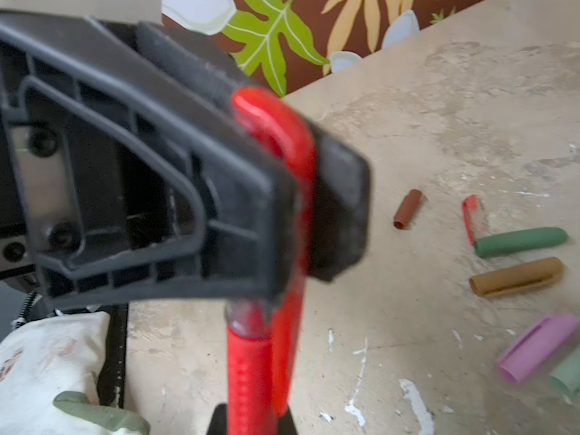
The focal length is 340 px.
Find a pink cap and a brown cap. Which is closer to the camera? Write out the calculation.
Pink cap: at (550, 331), depth: about 21.7 cm
Brown cap: at (519, 278), depth: about 24.6 cm
Depths: 21.7 < 24.6
Answer: pink cap
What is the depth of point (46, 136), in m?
0.079
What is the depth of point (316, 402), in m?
0.249
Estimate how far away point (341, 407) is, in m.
0.240
